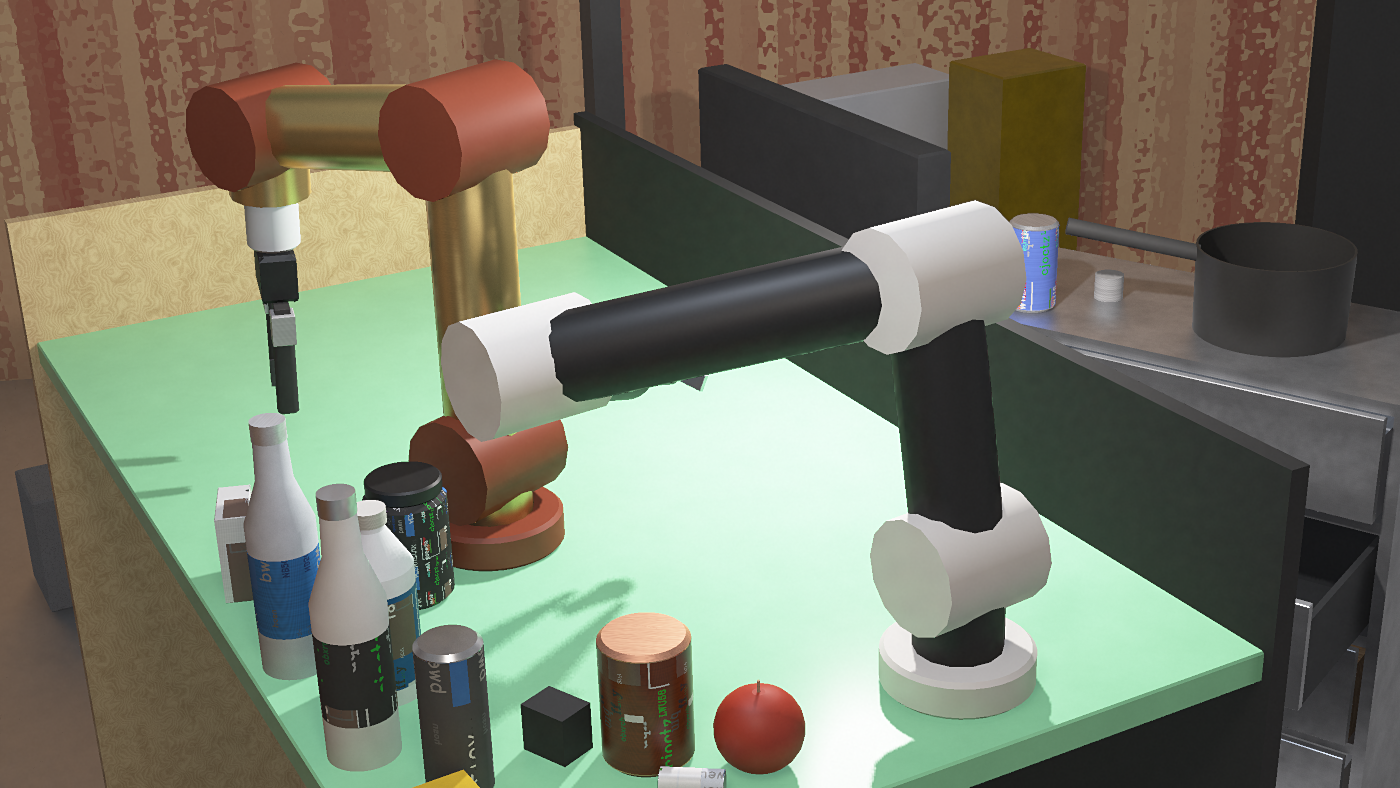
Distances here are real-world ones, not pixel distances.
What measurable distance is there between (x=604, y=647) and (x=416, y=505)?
0.316m

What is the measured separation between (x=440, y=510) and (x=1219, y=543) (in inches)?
27.11

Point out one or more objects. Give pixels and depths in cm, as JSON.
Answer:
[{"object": "can", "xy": [645, 693], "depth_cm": 146.1}, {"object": "block", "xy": [556, 726], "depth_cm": 150.2}]

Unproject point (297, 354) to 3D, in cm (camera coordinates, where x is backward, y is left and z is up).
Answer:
(-234.6, 49.3, 4.8)

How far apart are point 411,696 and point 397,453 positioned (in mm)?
507

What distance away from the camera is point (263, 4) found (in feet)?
14.352

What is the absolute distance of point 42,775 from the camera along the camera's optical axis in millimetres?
3070

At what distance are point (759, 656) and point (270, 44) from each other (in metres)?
3.118

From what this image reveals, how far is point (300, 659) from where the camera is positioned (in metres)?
1.639

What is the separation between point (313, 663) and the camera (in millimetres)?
1646

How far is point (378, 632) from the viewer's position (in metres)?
1.480

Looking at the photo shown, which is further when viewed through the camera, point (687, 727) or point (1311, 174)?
point (1311, 174)

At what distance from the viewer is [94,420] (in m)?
2.176

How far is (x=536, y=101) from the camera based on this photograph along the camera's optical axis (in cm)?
171.0

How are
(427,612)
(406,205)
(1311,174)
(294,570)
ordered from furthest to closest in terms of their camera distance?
(1311,174)
(406,205)
(427,612)
(294,570)

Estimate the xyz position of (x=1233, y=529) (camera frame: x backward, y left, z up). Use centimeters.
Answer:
(-164.4, -45.8, -11.6)

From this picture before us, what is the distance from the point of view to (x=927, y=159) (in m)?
2.854

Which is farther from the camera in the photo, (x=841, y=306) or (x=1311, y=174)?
(x=1311, y=174)
